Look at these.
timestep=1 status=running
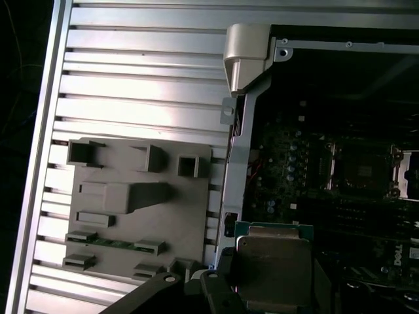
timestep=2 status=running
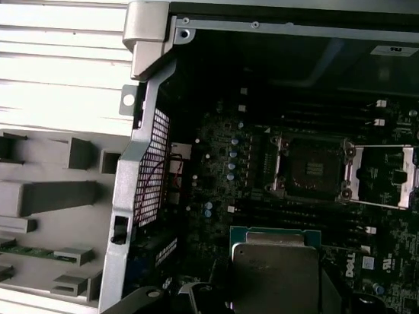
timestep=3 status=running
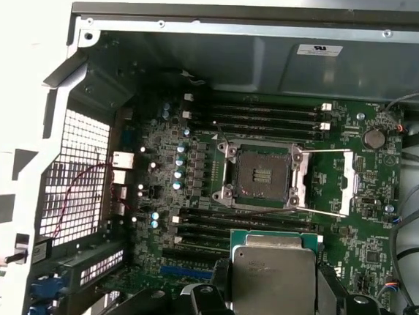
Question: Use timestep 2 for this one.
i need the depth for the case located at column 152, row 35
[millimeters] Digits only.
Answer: 210

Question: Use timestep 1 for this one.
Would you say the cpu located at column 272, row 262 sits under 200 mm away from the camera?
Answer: Yes

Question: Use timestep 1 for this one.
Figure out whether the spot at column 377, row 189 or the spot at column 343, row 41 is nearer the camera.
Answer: spot at column 343, row 41

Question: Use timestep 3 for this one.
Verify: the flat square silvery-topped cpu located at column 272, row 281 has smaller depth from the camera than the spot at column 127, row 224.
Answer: Yes

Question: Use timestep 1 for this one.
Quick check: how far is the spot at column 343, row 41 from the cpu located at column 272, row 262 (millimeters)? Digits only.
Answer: 173

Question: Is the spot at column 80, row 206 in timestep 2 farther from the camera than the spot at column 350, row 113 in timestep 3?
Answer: Yes

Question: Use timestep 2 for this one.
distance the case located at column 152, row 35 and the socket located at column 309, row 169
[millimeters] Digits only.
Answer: 208

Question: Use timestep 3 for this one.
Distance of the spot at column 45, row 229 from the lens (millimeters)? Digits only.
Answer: 199

